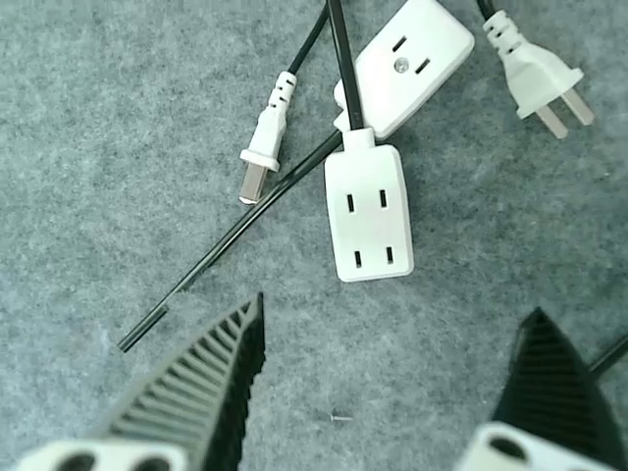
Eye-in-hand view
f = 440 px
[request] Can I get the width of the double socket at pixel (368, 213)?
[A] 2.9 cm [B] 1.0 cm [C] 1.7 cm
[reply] [A] 2.9 cm
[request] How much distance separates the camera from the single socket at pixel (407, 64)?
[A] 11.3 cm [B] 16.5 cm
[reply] [B] 16.5 cm
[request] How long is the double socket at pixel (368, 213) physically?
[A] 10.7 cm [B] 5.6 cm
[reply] [B] 5.6 cm
